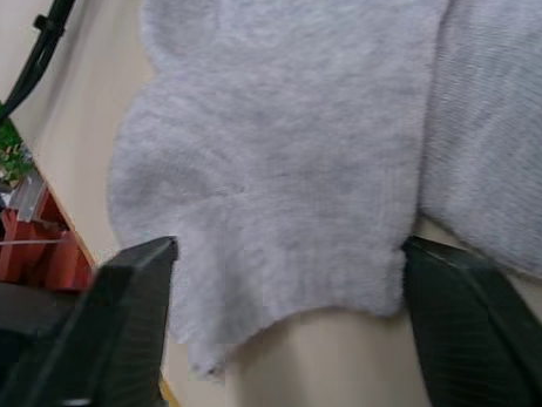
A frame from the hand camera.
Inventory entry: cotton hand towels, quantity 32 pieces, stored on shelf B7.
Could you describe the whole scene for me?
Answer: Soft grey knitted fabric lies on a pale, smooth surface, with two dark gripper fingers reaching in from the bottom of the view. A black cable shows at the upper left. Beyond the edge of the surface there are some red and green things.
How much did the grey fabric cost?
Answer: I can't tell its price from a photo.
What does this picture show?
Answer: It shows a close view of grey knitted fabric on a pale surface, with dark gripper fingers near it.
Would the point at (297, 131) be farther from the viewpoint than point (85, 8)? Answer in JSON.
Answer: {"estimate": false}
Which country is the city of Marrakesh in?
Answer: Morocco
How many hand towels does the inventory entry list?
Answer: 32 pieces
